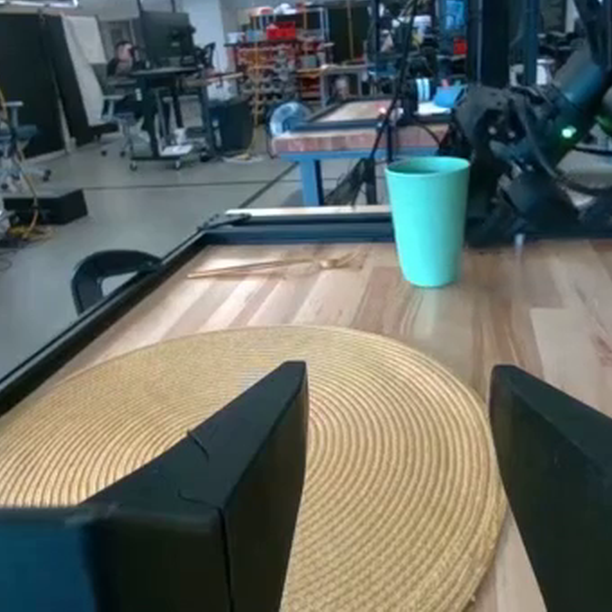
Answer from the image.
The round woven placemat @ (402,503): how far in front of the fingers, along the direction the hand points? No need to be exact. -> 17 centimeters more.
